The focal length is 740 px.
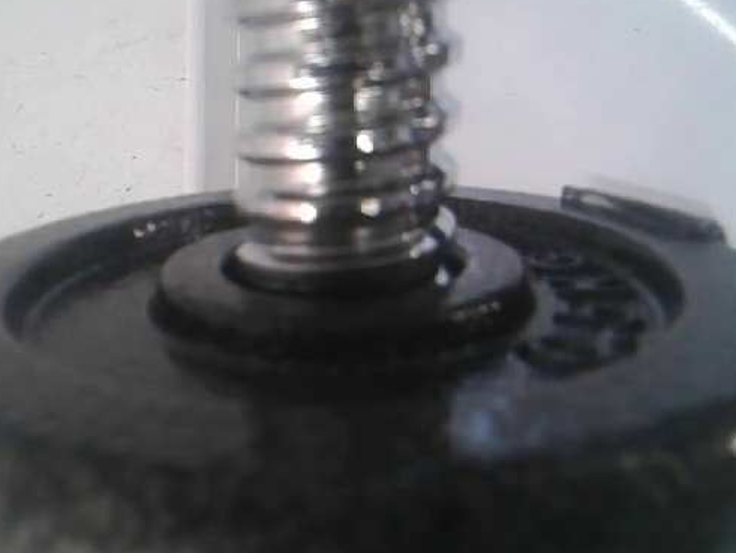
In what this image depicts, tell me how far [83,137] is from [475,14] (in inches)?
6.45

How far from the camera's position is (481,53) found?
0.29 m

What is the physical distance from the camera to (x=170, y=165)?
27.3cm

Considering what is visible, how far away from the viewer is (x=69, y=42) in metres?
0.29

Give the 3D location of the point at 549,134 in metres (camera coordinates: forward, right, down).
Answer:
(0.283, 0.069, -0.054)

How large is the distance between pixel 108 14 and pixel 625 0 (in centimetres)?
21.1

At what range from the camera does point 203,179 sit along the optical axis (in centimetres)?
27.1

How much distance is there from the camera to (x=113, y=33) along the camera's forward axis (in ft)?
0.96

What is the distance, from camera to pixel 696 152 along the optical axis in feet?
0.93

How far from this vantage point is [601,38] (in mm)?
300

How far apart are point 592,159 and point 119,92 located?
0.601 feet

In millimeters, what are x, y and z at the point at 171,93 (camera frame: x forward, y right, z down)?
(284, -77, -71)

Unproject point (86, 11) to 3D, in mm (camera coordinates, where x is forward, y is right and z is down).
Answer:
(296, -115, -108)

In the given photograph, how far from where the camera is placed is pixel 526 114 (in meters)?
0.29

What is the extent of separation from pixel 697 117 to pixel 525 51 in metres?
0.07

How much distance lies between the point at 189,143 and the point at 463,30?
0.391 feet

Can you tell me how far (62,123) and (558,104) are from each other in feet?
0.63

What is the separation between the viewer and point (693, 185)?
0.28 metres
